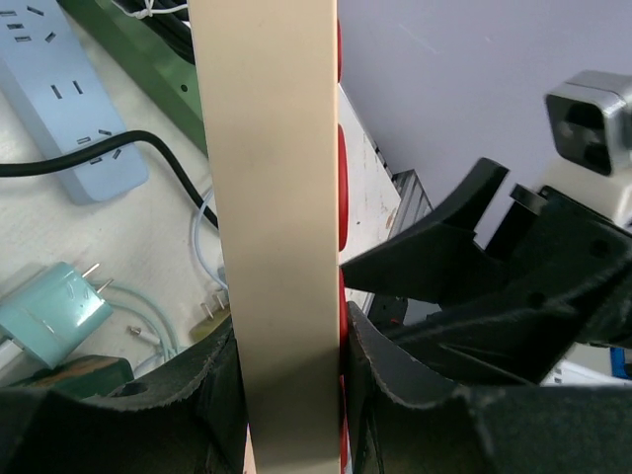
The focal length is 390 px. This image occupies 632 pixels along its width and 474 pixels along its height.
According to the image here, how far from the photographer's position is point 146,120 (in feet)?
0.93

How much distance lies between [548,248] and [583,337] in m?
0.05

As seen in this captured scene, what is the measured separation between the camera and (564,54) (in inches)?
17.23

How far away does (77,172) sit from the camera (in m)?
0.22

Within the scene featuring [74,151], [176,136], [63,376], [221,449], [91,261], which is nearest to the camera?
[221,449]

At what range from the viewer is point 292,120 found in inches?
3.12

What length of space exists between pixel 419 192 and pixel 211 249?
1.418 feet

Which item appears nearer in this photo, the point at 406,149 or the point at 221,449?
the point at 221,449

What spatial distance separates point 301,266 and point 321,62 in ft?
0.15

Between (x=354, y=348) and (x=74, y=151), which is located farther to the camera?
(x=74, y=151)

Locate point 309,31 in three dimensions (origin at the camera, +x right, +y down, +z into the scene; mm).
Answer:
(-2, -40, 73)

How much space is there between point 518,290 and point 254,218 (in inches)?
5.27

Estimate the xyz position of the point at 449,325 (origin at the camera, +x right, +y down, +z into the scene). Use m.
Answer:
(0.056, 0.038, 0.170)

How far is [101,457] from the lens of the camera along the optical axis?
1.66 inches

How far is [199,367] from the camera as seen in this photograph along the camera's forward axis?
0.273ft

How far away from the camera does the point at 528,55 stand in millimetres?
452

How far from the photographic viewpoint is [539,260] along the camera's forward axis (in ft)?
0.63
